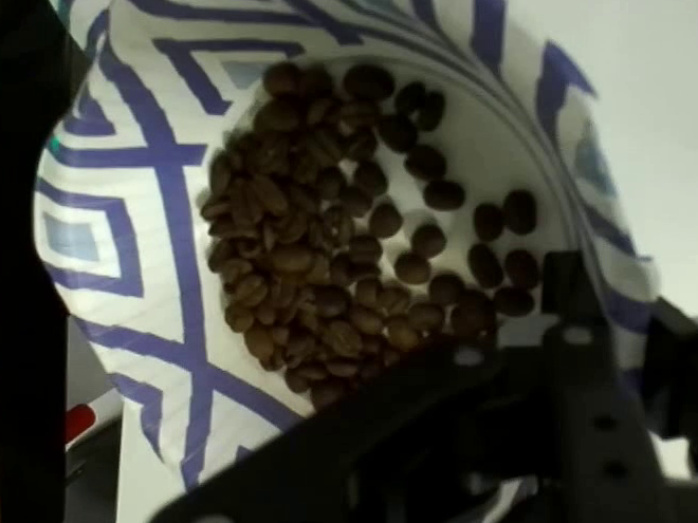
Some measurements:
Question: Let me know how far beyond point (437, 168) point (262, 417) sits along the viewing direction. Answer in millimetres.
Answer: ~30 millimeters

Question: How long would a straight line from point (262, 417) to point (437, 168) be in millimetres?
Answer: ~88 millimeters

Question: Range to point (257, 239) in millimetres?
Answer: ~217 millimeters

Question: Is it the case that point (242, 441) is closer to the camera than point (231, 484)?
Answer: No

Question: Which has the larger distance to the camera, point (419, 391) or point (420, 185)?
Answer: Point (420, 185)

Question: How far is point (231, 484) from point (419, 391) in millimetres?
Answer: ~30 millimeters

